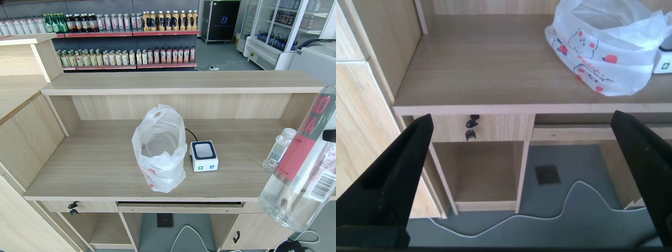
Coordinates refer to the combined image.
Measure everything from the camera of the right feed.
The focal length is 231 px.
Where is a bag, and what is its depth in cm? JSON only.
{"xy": [612, 45], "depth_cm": 44.9}
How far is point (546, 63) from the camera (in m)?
0.582
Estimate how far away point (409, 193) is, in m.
0.103
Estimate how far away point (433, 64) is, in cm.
56.6
